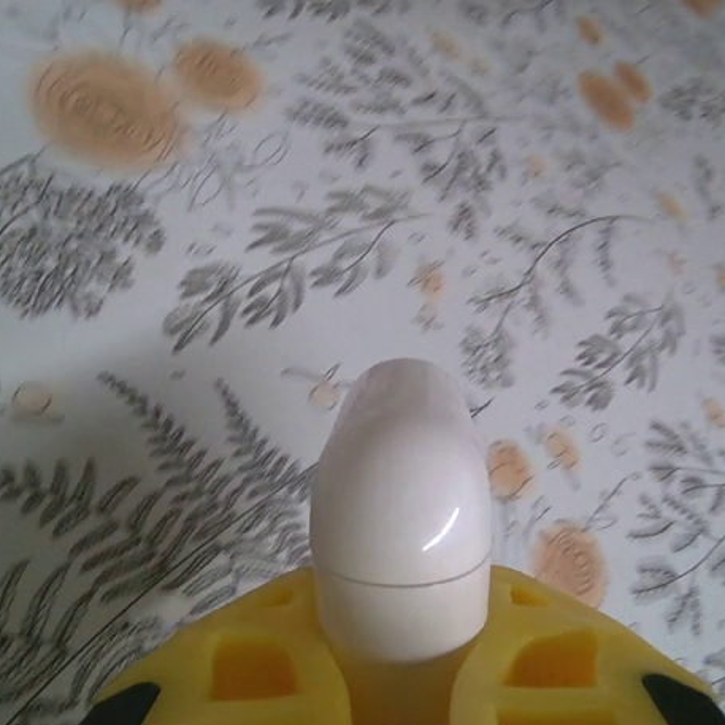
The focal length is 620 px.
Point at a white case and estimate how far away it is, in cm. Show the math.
Pixel: (400, 508)
Endpoints: (310, 512), (492, 512)
Span in the image = 492 − 310 = 182 px
Actual span ≈ 2.1 cm
Depth = focal length × actual span ÷ span in the image = 620 × 2.1 ÷ 182 = 7.2 cm
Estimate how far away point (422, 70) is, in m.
0.26
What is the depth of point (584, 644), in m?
0.07
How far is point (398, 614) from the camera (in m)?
0.06
